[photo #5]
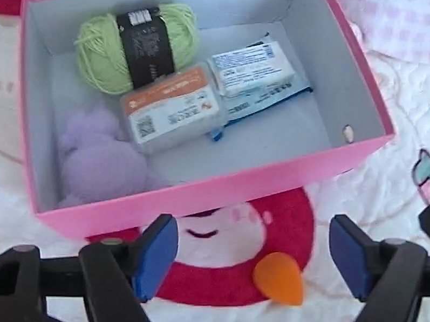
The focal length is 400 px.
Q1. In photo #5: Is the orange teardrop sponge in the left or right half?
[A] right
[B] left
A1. [A] right

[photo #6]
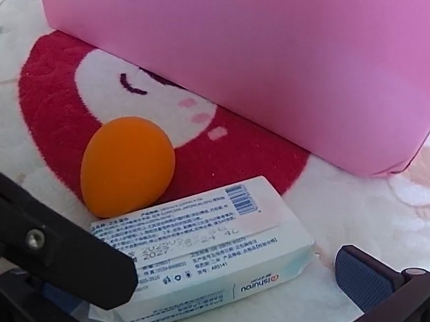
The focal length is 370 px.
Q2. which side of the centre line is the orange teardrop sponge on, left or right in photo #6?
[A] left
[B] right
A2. [A] left

